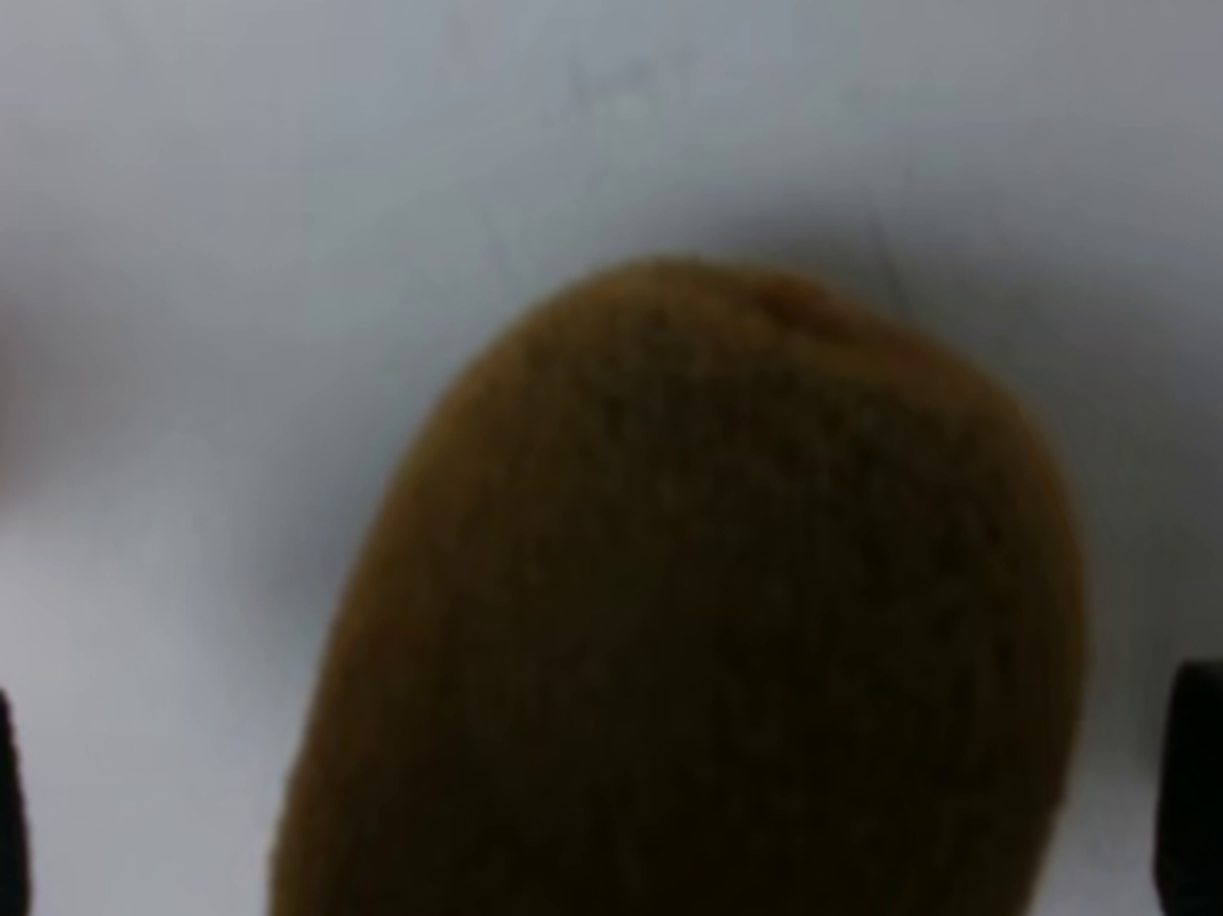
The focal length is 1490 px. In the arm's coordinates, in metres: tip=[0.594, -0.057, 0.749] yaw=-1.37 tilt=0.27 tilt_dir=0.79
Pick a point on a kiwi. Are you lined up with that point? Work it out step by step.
Kiwi: pixel (704, 662)
Spot straight below the gripper: (601, 756)
Gap right in the picture ≈ 0.008 m
Gap up in the picture ≈ 0.012 m
Picture right, in the arm's axes = (cos(yaw), sin(yaw)) = (cos(-1.37), sin(-1.37)) = (0.199, -0.980)
Picture up, in the arm's axes = (-sin(yaw), cos(yaw)) = (0.980, 0.199)
Move = gap right × picture right + gap up × picture up = 0.008 × (0.199, -0.980) + 0.012 × (0.980, 0.199) = (0.013, -0.005) m
Goal = tip + move = (0.594, -0.057) + (0.013, -0.005) = (0.607, -0.062) m
Length of the move = √(0.013² + (-0.005)²) = 0.014 m
Lined up (within 0.02 m)? 0.014 < 0.02, so yes
